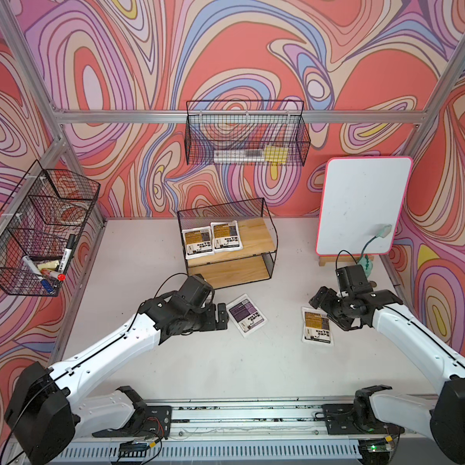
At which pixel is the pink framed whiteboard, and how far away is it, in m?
(355, 203), 0.963 m
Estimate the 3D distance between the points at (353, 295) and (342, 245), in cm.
40.4
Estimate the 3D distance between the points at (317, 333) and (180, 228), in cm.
55.5
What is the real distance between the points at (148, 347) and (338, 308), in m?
0.480
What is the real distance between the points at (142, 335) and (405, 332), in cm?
47.9
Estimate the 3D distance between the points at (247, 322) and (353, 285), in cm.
37.2
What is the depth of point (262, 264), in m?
1.065
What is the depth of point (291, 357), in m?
0.862
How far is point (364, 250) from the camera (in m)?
0.942
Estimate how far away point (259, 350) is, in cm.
88.3
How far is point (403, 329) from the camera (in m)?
0.524
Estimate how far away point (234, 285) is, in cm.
101.8
